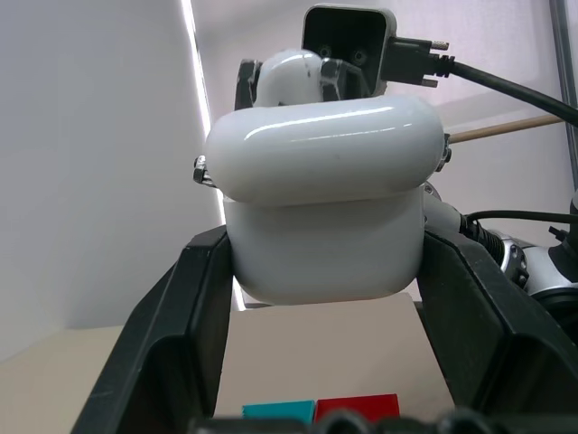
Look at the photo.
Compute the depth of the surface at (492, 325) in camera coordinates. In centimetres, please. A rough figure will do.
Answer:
6 centimetres.
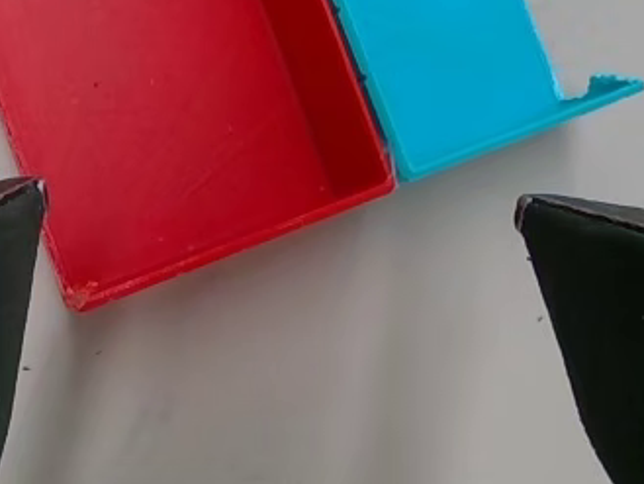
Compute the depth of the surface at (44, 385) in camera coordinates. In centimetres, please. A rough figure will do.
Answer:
16 centimetres.
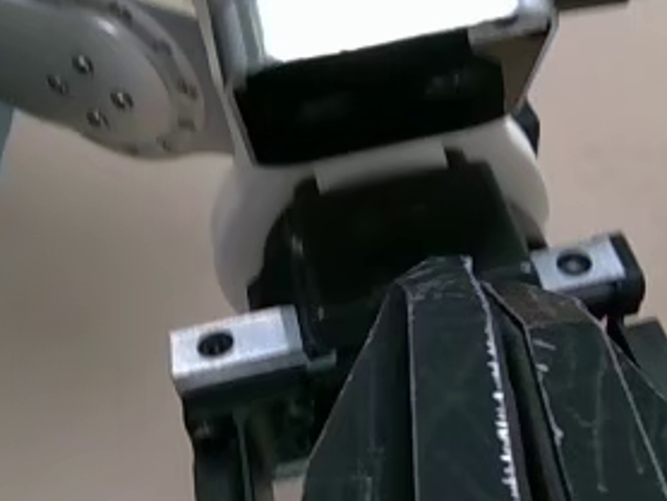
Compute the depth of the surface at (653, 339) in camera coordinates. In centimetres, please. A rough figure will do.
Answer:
15 centimetres.
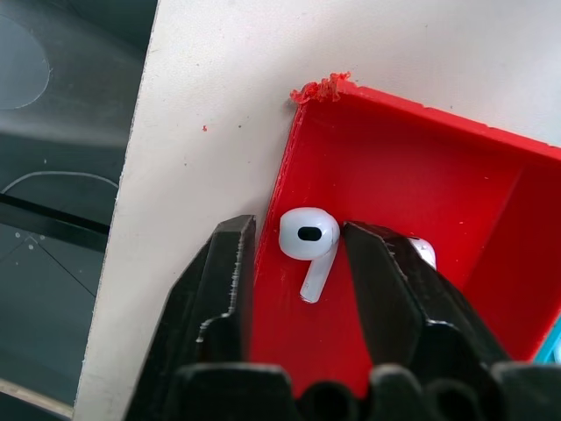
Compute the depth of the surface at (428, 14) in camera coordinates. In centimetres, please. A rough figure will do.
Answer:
9 centimetres.
